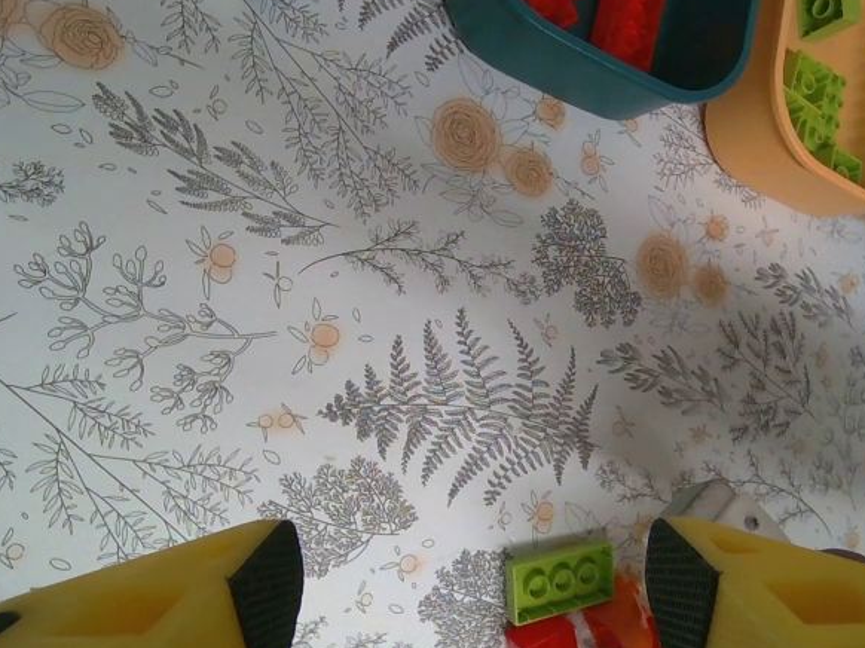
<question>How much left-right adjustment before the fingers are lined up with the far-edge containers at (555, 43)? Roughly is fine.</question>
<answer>right 40 mm</answer>
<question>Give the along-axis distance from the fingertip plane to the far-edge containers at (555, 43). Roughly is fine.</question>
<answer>226 mm</answer>
